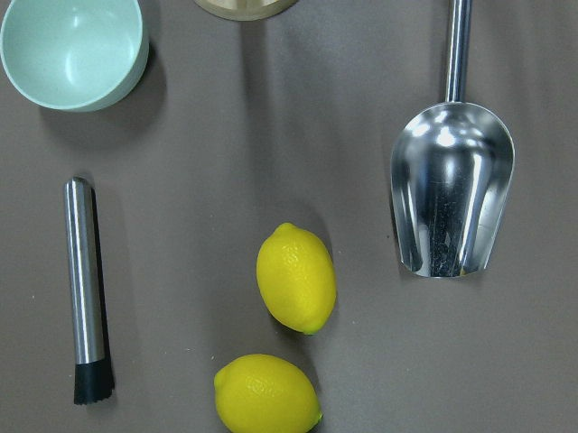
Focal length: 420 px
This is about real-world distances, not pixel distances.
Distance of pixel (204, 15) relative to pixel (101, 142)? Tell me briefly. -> Around 161 mm, point to point.
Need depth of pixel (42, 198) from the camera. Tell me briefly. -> Roughly 417 mm.
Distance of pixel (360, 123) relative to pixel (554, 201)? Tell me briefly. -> Best guess: 182 mm.
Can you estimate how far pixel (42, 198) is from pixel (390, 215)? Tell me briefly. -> Roughly 341 mm in a straight line.
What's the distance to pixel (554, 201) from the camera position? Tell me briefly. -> Close to 362 mm.
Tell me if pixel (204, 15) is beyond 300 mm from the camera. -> Yes.
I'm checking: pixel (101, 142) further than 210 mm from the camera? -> Yes.
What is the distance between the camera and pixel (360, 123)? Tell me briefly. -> About 387 mm from the camera.
